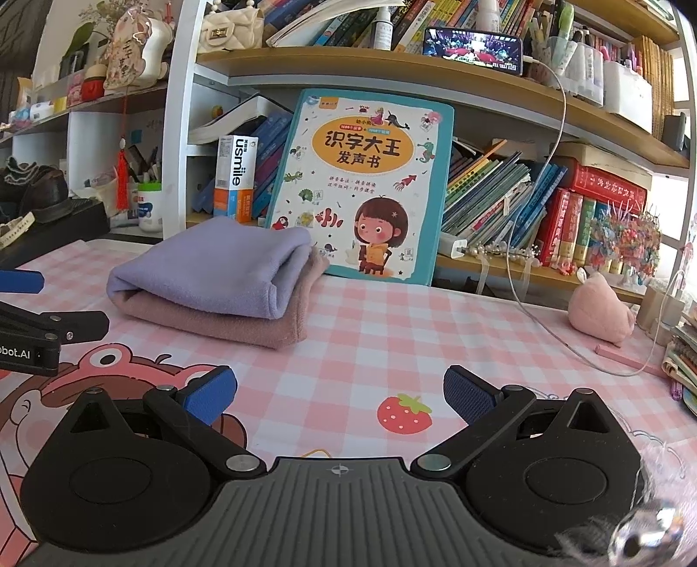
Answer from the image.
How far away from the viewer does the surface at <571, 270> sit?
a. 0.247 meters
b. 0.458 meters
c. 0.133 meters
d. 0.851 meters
b. 0.458 meters

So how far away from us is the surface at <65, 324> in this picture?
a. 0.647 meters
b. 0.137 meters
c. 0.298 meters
b. 0.137 meters

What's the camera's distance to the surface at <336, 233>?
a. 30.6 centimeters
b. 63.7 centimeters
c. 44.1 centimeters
c. 44.1 centimeters

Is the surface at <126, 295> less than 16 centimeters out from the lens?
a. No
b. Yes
a. No

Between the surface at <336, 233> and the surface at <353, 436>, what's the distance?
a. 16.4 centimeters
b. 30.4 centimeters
b. 30.4 centimeters

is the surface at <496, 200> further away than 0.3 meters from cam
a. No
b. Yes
b. Yes

